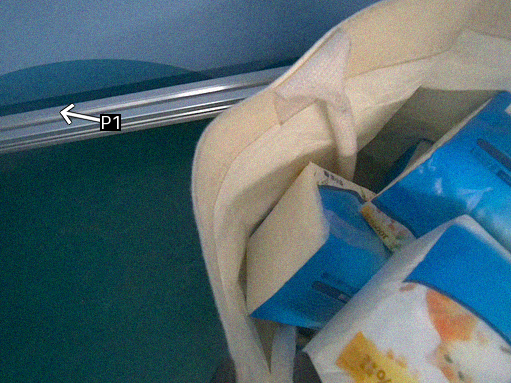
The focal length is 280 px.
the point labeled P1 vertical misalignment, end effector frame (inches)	up 0.3
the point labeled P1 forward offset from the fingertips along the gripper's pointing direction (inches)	11.8
